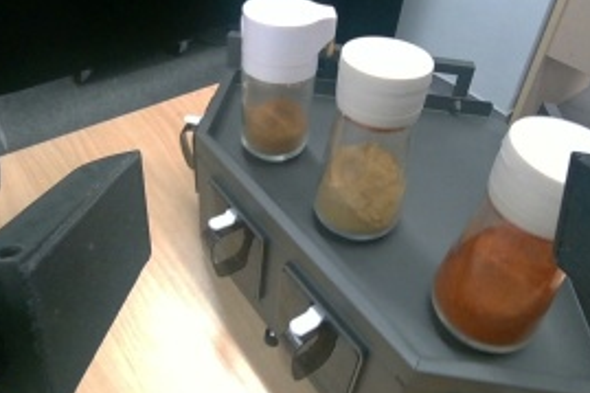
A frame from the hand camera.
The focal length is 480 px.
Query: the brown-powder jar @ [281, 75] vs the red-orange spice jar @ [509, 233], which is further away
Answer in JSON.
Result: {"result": "brown-powder jar"}
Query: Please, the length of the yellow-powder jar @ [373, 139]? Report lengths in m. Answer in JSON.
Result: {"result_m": 0.146}
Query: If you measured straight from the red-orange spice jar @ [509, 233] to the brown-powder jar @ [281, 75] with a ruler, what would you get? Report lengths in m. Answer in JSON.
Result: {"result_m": 0.196}
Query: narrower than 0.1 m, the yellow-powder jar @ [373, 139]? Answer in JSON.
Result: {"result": true}
